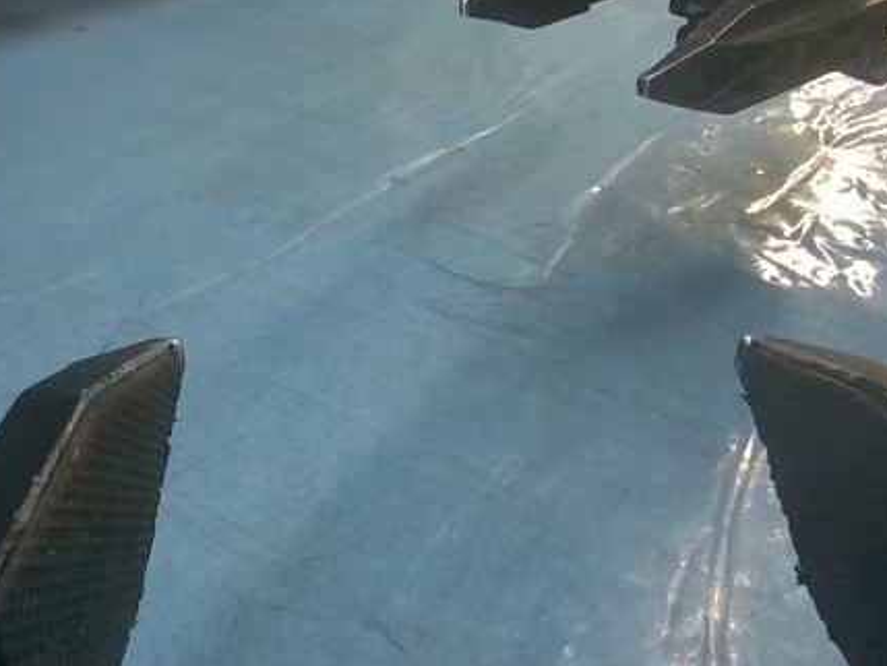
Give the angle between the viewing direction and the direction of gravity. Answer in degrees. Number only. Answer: 54
